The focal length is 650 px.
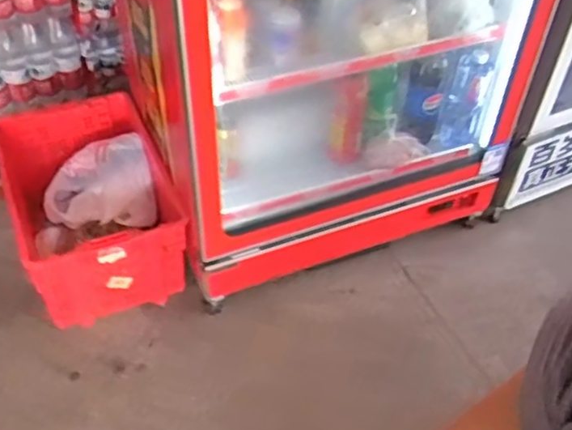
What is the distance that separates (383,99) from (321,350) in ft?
2.28

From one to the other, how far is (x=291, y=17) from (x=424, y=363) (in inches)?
37.07

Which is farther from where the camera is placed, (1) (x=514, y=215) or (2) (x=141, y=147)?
(1) (x=514, y=215)

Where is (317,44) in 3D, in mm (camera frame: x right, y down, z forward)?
(75, -404, 1529)

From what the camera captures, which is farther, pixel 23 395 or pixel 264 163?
pixel 264 163

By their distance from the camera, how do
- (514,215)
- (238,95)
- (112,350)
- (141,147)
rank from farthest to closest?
(514,215) > (141,147) > (112,350) > (238,95)

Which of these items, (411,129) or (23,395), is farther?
(411,129)

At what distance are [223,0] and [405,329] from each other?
3.298ft

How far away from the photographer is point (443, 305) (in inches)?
72.64

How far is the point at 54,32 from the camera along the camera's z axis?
7.386 feet

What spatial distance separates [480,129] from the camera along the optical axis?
6.140 feet

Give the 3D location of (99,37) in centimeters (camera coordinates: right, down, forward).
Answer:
(-67.4, -64.2, 233.0)

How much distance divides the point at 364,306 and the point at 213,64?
83.5cm

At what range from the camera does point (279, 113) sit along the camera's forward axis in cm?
164.8

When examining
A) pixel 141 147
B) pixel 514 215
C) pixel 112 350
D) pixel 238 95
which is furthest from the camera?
pixel 514 215

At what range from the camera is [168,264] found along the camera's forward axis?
1749 mm

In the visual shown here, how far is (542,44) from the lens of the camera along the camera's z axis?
1520 millimetres

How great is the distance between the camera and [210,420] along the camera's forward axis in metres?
1.55

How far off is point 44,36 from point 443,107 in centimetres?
134.6

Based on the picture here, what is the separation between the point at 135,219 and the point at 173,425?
61.7 centimetres

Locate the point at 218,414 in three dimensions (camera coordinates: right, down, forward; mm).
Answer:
(-163, 482, 1570)

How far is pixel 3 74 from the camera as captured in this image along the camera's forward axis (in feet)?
7.13

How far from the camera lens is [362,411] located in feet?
5.23
